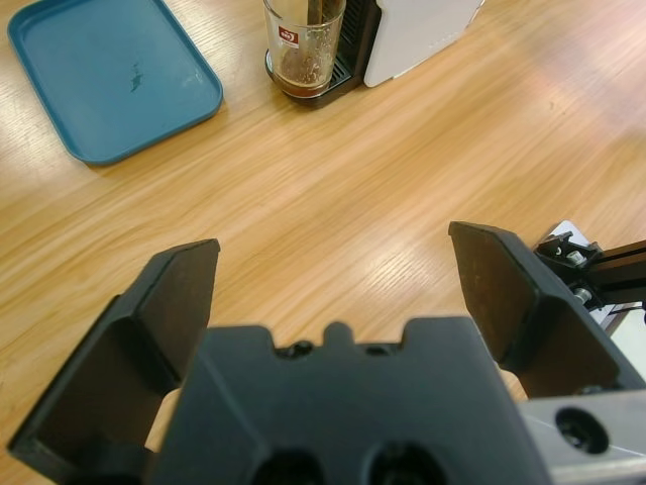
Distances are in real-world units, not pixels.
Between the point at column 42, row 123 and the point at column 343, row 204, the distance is 32.9 cm.
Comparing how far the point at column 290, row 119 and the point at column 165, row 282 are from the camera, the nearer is the point at column 165, row 282.
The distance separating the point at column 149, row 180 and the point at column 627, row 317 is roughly 56.0 cm.
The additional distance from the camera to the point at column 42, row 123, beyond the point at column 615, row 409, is 26.0 cm.
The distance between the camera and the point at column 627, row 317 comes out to 34.6 cm.
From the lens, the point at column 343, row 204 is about 33.5 cm away.
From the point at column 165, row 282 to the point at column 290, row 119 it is 31.5 cm.
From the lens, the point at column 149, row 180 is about 31.0 cm away.
